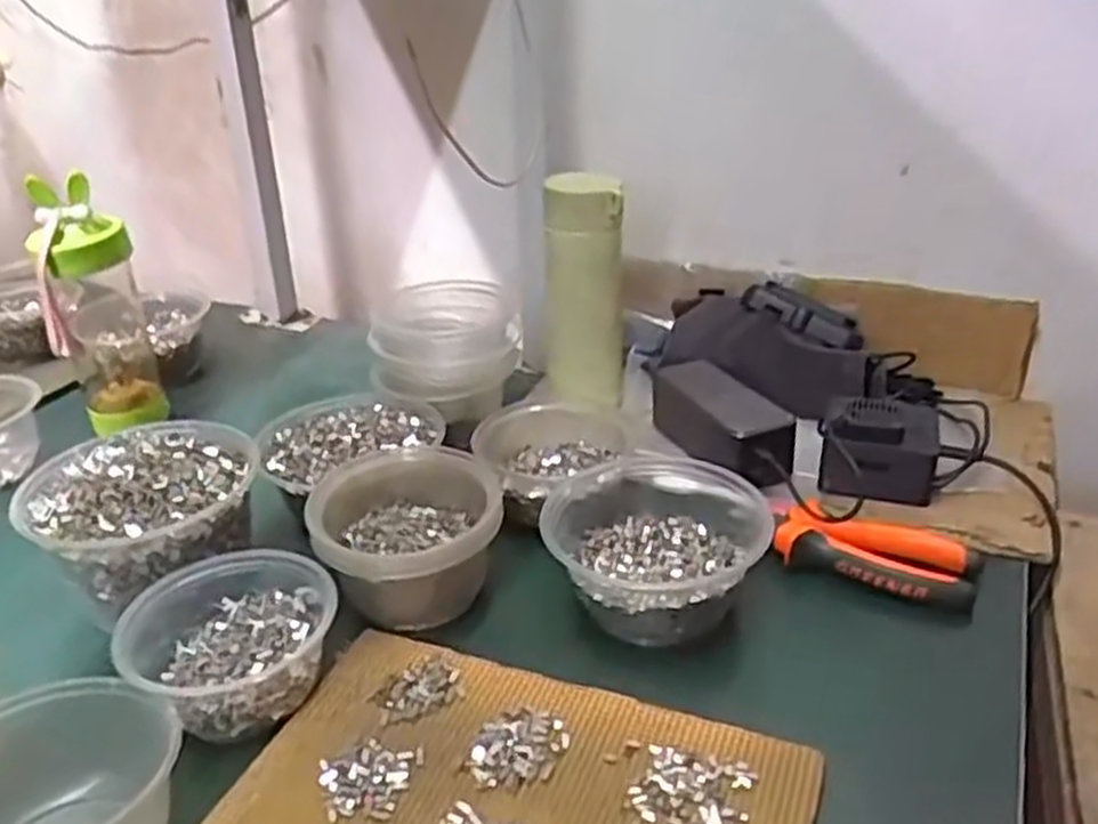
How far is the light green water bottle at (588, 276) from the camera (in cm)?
78.4
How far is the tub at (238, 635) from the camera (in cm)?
51.6
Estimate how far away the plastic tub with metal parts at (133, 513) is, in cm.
59.0
